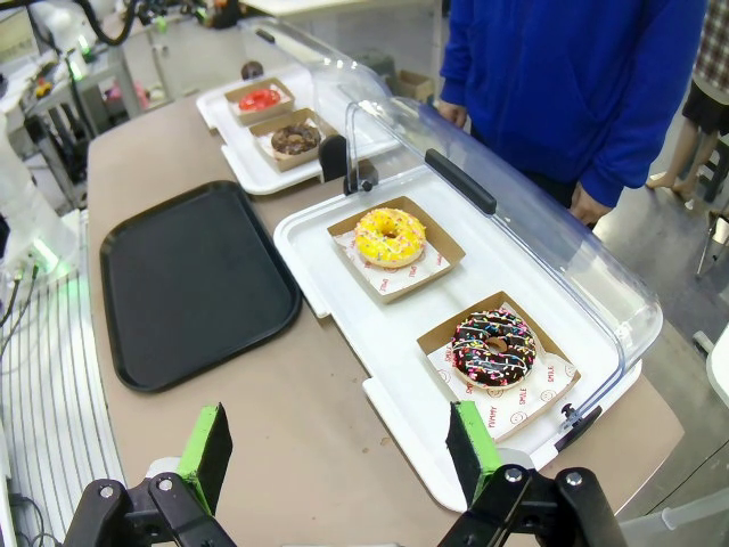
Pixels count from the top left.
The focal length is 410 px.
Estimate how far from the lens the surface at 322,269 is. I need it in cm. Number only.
54.4
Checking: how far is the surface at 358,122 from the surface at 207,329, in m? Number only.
0.346
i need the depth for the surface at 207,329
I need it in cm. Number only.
49.9
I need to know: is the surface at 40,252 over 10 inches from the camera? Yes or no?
yes
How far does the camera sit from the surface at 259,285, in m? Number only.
0.538
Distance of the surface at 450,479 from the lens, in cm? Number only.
36.7
